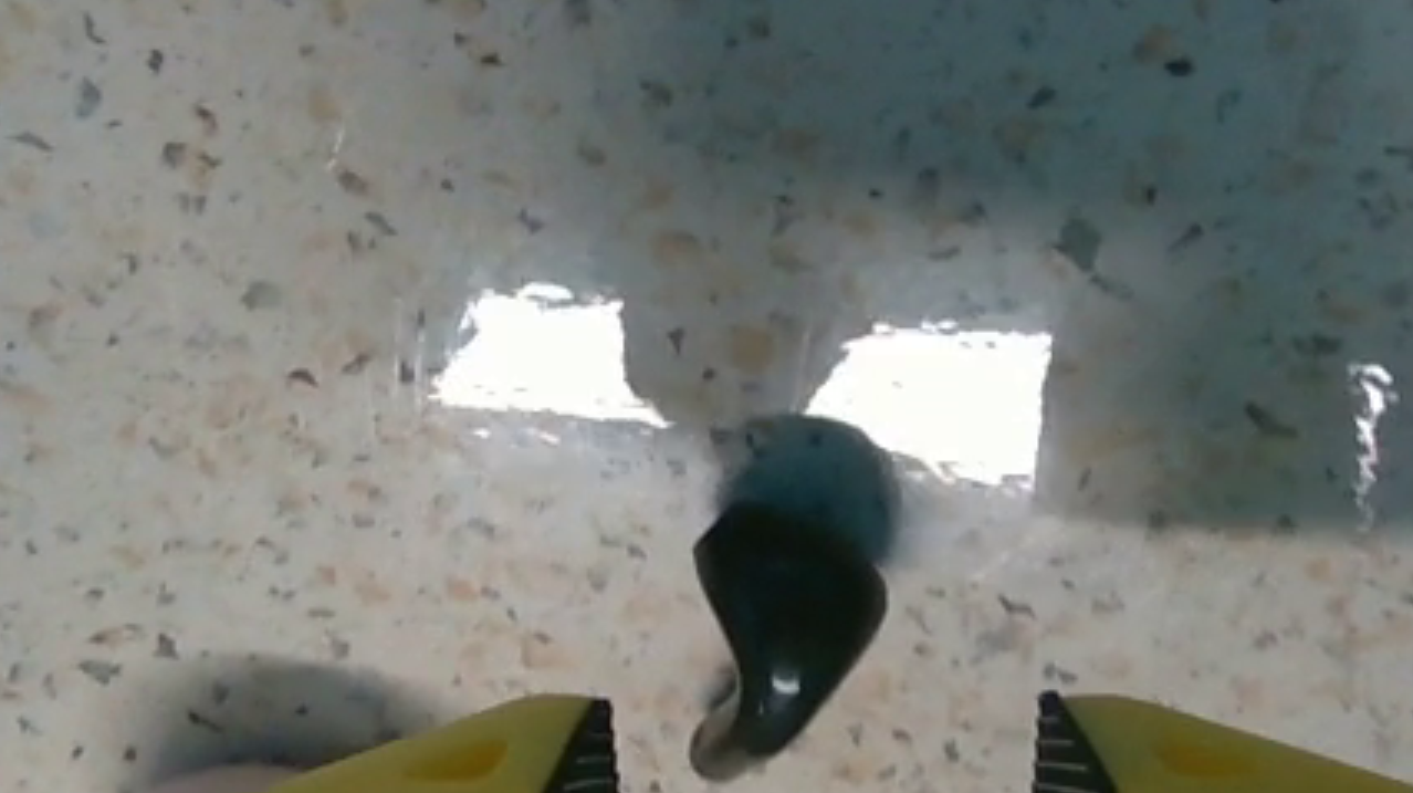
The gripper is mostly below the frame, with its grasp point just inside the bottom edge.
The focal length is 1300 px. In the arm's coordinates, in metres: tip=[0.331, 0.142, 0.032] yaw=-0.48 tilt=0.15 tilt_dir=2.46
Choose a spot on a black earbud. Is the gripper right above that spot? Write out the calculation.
Black earbud: at (787, 612)
Spot straight below the gripper: (844, 648)
Gap right in the picture ≈ -0.005 m
Gap up in the picture ≈ 0.003 m
Picture right, in the arm's axes = (cos(yaw), sin(yaw)) = (cos(-0.48), sin(-0.48)) = (0.887, -0.462)
Picture up, in the arm's axes = (-sin(yaw), cos(yaw)) = (0.462, 0.887)
Move = gap right × picture right + gap up × picture up = -0.005 × (0.887, -0.462) + 0.003 × (0.462, 0.887) = (-0.003, 0.005) m
Goal = tip + move = (0.331, 0.142) + (-0.003, 0.005) = (0.328, 0.147) m
Length of the move = √((-0.003)² + 0.005²) = 0.006 m
Lined up (within 0.02 m)? 0.006 < 0.02, so yes
